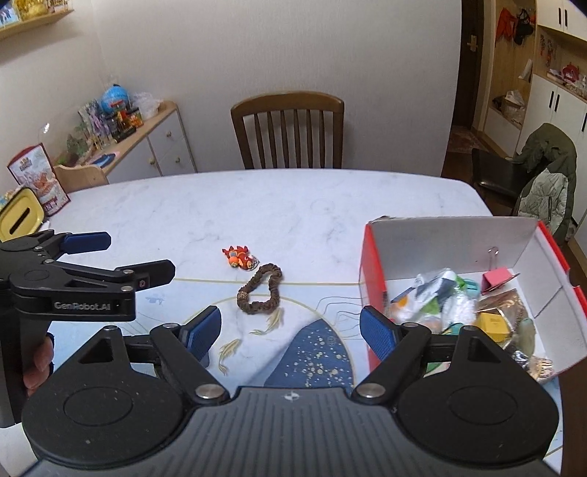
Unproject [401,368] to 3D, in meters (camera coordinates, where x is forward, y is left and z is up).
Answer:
(0.065, -0.030, -0.033)

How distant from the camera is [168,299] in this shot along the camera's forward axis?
14.88 inches

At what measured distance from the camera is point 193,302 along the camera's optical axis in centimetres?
37.1

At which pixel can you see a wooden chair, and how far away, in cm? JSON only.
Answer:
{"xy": [288, 132], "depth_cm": 110.3}

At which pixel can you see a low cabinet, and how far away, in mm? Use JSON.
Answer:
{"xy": [147, 147], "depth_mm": 891}

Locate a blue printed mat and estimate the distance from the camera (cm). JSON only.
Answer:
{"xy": [312, 352], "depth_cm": 30.7}

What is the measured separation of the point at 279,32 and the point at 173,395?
1.18m

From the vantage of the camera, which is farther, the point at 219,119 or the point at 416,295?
the point at 219,119

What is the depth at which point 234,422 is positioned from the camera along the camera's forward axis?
46 mm

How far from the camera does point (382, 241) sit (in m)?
0.31

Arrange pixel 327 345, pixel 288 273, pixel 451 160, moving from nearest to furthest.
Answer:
1. pixel 327 345
2. pixel 288 273
3. pixel 451 160

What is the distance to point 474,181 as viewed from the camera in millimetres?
1103

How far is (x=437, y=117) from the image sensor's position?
1.04 metres

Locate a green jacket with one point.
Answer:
(547, 176)

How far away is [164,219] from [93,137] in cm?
70.7

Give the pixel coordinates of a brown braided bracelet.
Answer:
(261, 290)

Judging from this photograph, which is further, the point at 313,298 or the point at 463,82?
the point at 463,82

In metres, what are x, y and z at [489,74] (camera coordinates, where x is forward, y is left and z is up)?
(1.784, -1.980, 1.695)

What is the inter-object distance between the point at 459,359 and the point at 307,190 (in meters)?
0.49

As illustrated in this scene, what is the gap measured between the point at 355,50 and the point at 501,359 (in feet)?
3.85

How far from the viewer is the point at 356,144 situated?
119.4 cm

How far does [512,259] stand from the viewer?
0.33 meters
